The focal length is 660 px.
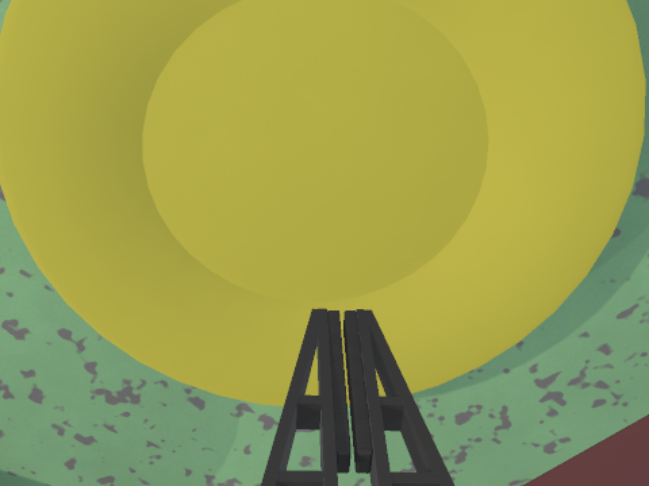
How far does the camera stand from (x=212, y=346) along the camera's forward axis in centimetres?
23.2

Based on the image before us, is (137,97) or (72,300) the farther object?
(72,300)

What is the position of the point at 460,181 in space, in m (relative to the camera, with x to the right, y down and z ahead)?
(0.043, -0.019, 0.210)

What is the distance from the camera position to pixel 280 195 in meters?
0.210

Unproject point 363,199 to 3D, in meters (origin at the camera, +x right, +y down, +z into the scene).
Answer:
(0.012, -0.014, 0.212)

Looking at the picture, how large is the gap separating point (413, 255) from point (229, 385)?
3.19 inches

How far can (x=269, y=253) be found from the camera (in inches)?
8.72

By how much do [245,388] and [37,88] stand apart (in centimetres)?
12.4

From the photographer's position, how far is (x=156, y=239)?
215 mm

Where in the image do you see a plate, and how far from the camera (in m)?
(315, 172), 0.206 m

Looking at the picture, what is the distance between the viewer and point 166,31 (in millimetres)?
180

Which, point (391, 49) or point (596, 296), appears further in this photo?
point (596, 296)

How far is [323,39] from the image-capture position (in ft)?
0.605

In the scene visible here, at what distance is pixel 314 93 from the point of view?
19.3cm

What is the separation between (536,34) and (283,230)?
0.311ft

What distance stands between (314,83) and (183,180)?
5.1cm

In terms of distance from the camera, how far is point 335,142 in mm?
201
